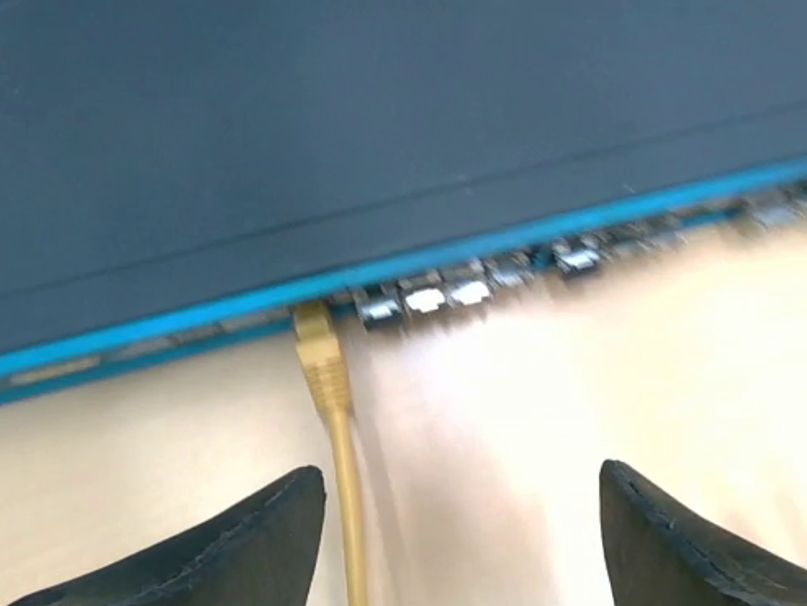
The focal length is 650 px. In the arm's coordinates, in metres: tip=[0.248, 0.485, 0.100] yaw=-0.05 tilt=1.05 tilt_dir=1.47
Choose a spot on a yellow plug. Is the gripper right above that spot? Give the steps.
Yellow plug: at (313, 339)
Spot straight below the gripper: (451, 489)
Offset right in the image ≈ -0.042 m
Offset up in the image ≈ 0.045 m
Image right, in the arm's axes = (cos(yaw), sin(yaw)) = (cos(-0.05), sin(-0.05)) = (0.999, -0.050)
Image up, in the arm's axes = (-sin(yaw), cos(yaw)) = (0.050, 0.999)
Move = offset right × image right + offset up × image up = -0.042 × (0.999, -0.050) + 0.045 × (0.050, 0.999) = (-0.040, 0.047) m
Target = tip + move = (0.248, 0.485) + (-0.040, 0.047) = (0.208, 0.532) m
Distance to move = √((-0.040)² + 0.047²) = 0.062 m
Lined up (within 0.02 m)? 0.062 ≥ 0.02, so no
